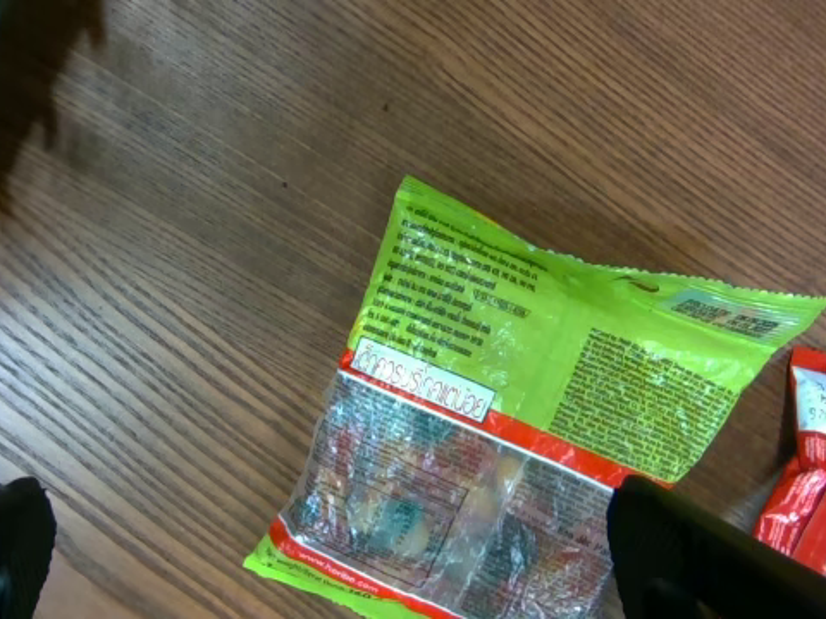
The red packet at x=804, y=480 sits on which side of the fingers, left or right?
Looks like right.
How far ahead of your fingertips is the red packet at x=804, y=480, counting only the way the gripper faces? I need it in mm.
Roughly 83 millimeters.
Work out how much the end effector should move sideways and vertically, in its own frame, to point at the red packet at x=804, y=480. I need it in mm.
The gripper should go 171 millimeters right and 71 millimeters down.
